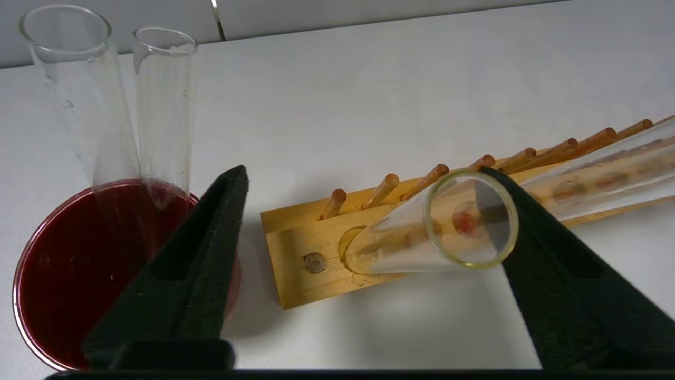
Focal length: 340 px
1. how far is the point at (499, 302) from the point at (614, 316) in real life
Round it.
20 cm
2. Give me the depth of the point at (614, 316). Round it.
7 cm
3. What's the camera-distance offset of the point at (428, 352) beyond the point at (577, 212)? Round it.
4 cm
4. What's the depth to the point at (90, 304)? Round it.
17 cm
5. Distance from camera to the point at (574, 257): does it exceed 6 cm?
yes
